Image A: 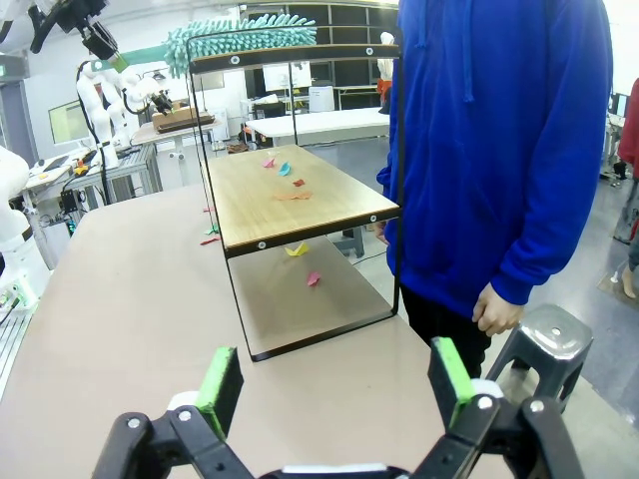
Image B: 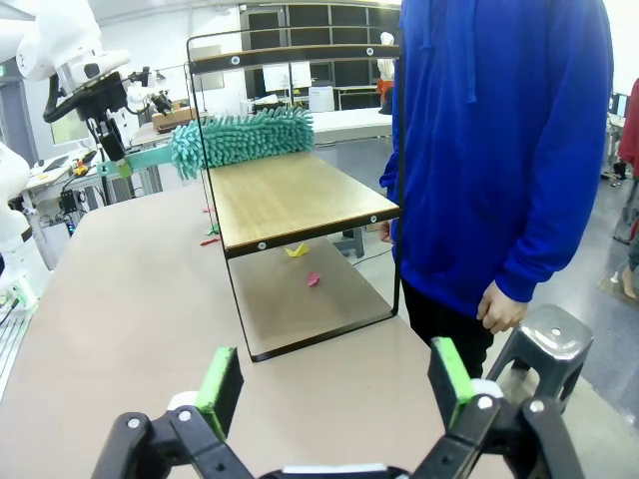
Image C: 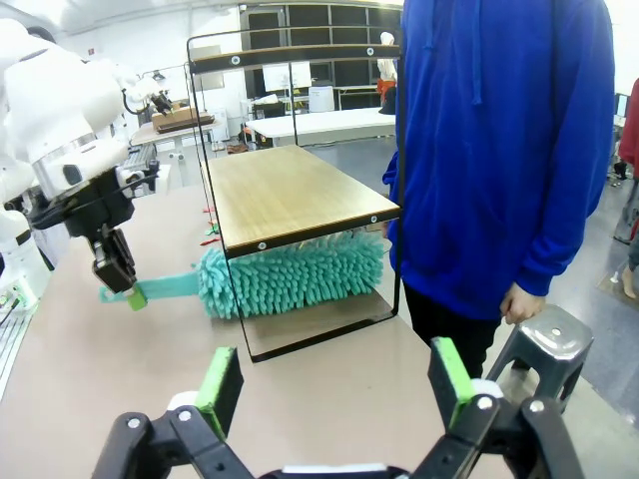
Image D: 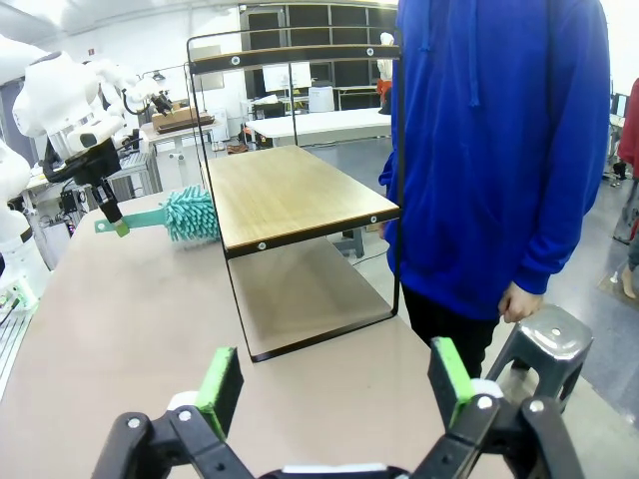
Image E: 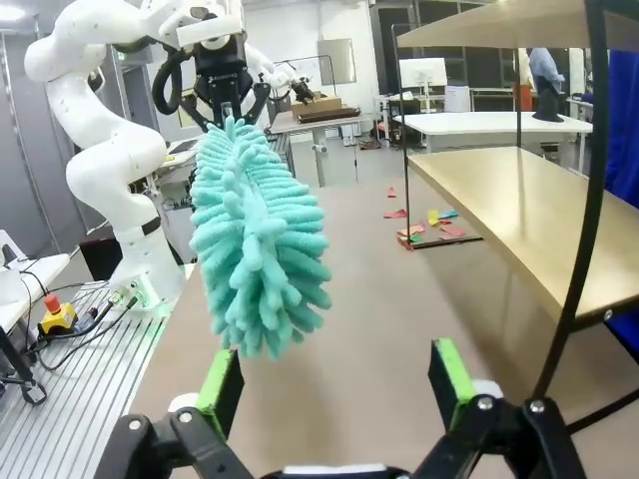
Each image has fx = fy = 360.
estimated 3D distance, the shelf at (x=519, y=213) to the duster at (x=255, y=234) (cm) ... 26.8
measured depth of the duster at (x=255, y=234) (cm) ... 15.8
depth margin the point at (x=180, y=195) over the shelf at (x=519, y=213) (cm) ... 207.1
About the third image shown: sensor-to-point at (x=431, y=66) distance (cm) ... 49.2
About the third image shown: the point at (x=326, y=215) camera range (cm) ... 40.0
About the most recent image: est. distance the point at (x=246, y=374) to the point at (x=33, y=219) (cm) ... 432.5
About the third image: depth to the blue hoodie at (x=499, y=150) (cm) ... 42.5
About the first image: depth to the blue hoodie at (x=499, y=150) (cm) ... 42.3
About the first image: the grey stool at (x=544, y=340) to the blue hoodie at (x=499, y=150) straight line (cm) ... 80.0
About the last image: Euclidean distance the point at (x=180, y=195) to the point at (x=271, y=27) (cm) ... 459.9
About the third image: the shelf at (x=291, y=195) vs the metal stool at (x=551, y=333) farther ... metal stool
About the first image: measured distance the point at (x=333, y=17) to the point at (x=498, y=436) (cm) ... 800.8
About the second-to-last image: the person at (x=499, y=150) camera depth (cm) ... 42.6
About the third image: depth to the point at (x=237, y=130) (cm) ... 636.1
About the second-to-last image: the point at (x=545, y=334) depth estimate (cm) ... 95.5
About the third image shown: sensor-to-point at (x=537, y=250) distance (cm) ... 43.9
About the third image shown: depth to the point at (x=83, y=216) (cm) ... 34.8
